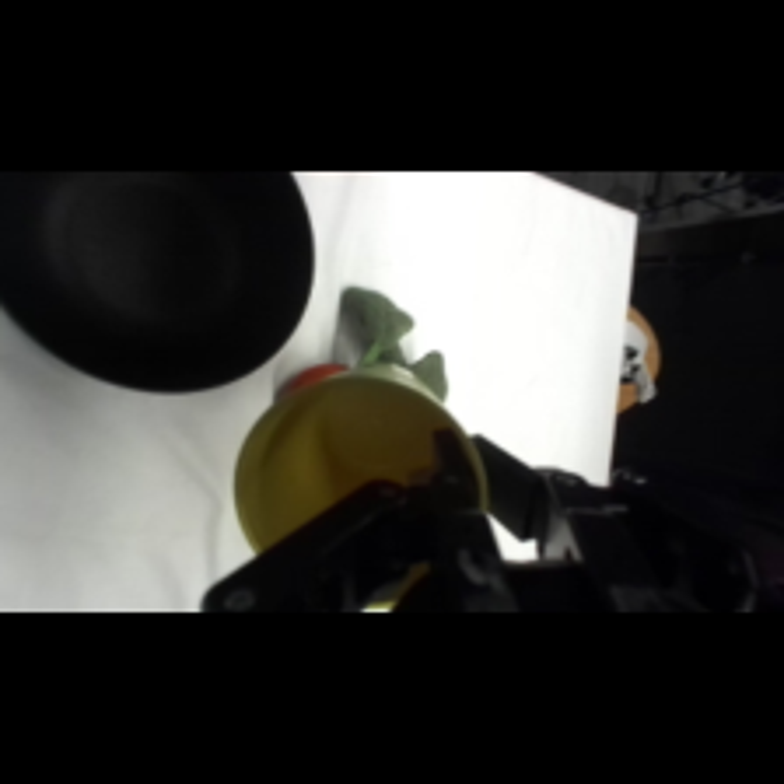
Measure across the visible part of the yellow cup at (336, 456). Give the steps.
Real span ≈ 7.7 cm
Opposite edges: (239, 475), (462, 432)
Apparent span = √((462 - 239)² + (475 - 432)²) = 227 px
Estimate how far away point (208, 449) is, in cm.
31.8
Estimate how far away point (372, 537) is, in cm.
10.6
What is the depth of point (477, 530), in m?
0.088
